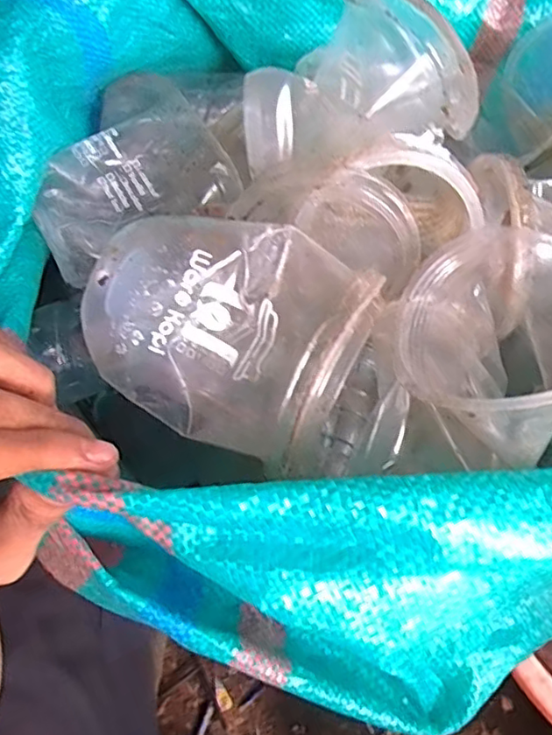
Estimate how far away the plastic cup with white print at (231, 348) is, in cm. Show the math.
Edges: (90, 276), (346, 383)
Actual span ≈ 11.5 cm
Span in pixels = √((346 - 90)² + (383 - 276)²) = 277 px
Focal length ≈ 590 px
Depth = focal length · actual span / span in pixels = 590 · 11.5 / 277 = 24.5 cm
